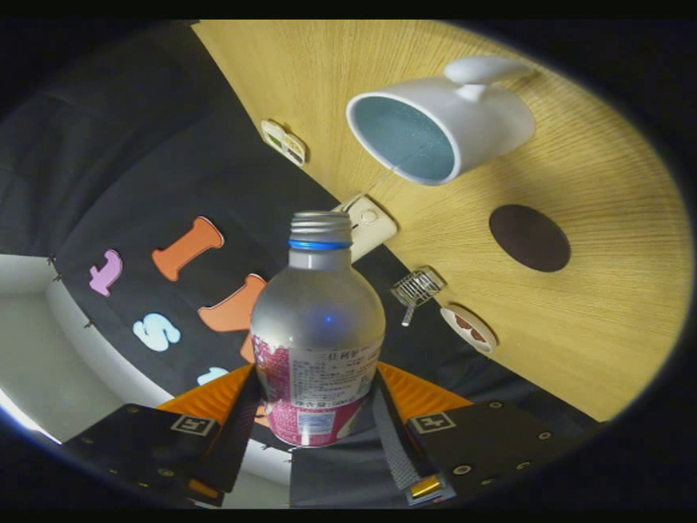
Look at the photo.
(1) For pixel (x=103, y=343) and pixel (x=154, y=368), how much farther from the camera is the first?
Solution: Approx. 13.6 cm
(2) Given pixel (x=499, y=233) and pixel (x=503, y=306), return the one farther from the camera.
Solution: Pixel (x=503, y=306)
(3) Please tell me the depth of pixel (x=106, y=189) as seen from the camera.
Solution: Approx. 58.5 cm
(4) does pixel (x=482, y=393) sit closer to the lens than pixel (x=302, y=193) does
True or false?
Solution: False
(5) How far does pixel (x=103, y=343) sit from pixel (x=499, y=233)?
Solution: Approx. 176.6 cm
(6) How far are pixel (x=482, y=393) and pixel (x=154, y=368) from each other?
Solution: Approx. 141.5 cm
